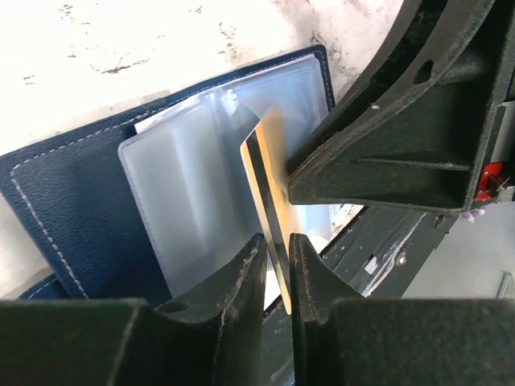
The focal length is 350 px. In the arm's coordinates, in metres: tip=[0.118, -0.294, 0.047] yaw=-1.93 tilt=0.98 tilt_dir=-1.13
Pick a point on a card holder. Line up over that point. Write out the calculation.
Card holder: pixel (59, 178)
Spot straight below the gripper: (233, 224)
Gap right in the image ≈ -0.070 m
Gap up in the image ≈ 0.032 m
Image right, in the arm's axes = (cos(yaw), sin(yaw)) = (cos(-1.93), sin(-1.93)) = (-0.352, -0.936)
Image up, in the arm's axes = (-sin(yaw), cos(yaw)) = (0.936, -0.352)
Move = gap right × image right + gap up × image up = -0.070 × (-0.352, -0.936) + 0.032 × (0.936, -0.352) = (0.055, 0.054) m
Target = tip + move = (0.118, -0.294) + (0.055, 0.054) = (0.173, -0.240) m
Length of the move = √(0.055² + 0.054²) = 0.077 m
Lined up before moving (within 0.02 m)? 0.077 ≥ 0.02, so no
